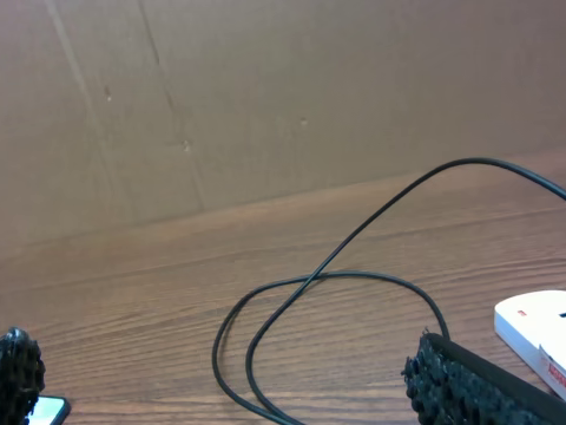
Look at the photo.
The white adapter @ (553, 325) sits 0.279 meters from the gripper's fingertips.
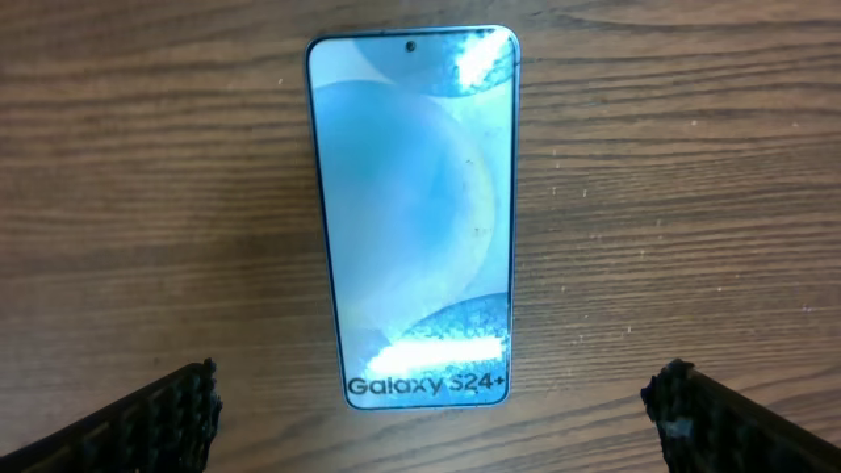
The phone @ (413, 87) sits 0.103 meters from the gripper's fingertips.
